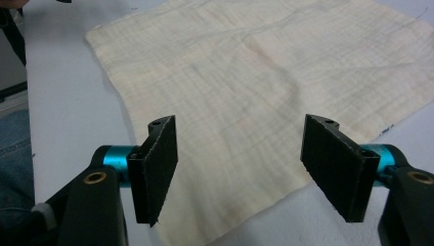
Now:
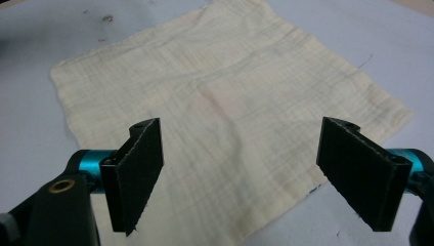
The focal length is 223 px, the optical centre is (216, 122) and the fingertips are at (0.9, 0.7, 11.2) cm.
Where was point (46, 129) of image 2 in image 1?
[85, 84]
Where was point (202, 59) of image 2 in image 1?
[242, 18]
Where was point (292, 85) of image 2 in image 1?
[343, 37]
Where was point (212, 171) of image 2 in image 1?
[268, 115]
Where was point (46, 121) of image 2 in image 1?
[85, 77]
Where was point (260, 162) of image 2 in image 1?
[321, 104]
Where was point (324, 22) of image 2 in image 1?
out of view
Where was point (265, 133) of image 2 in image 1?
[321, 80]
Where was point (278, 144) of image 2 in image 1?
[338, 88]
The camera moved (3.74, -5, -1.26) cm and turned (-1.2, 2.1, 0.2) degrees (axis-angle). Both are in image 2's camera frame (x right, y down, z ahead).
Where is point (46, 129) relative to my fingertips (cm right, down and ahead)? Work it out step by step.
Match in image 1: (85, 84)
Lens distortion: small
Without the rotation = (85, 84) rotated by (1.2, -2.1, -0.2) degrees = (73, 79)
Shift in y = 79 - 129 = -50 px
Pixels from centre = 79 - 122 = -43 px
Depth = (focal length · move down - pixels from centre · move ahead) / shift = (223 · (-5) - (-43) · (-1.26)) / (-50) = (-1115 - 54.18) / (-50) = -1169.18 / (-50) = 23.4 cm
Right of the camera ≈ -18.0 cm
Down from the camera ≈ 0.7 cm
From the fingertips = (right, down, depth) - fingertips = (-18.0, 0.7, 23.4) - (0.9, 0.7, 11.2) = (-18.9, 0.0, 12.2) cm
Between the fingers? no
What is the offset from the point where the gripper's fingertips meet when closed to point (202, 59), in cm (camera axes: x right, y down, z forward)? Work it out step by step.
Match in image 1: (242, 18)
Lens distortion: small
Without the rotation = (242, 18) rotated by (1.2, -2.1, -0.2) degrees = (234, 13)
Shift in y = 13 - 59 = -46 px
Pixels from centre = 13 - 122 = -109 px
Depth = (focal length · move down - pixels from centre · move ahead) / shift = (223 · (-5) - (-109) · (-1.26)) / (-46) = (-1115 - 137.34) / (-46) = -1252.34 / (-46) = 27.2 cm
Right of the camera = (x - centre x) · depth / focal length = (202 - 216) · 27.2 / 223 = -1.7 cm
Down from the camera = (y - centre y) · depth / focal length = (59 - 122) · 27.2 / 223 = -7.7 cm
From the fingertips = (right, down, depth) - fingertips = (-1.7, -7.7, 27.2) - (0.9, 0.7, 11.2) = (-2.6, -8.4, 16.0) cm
Between the fingers? no
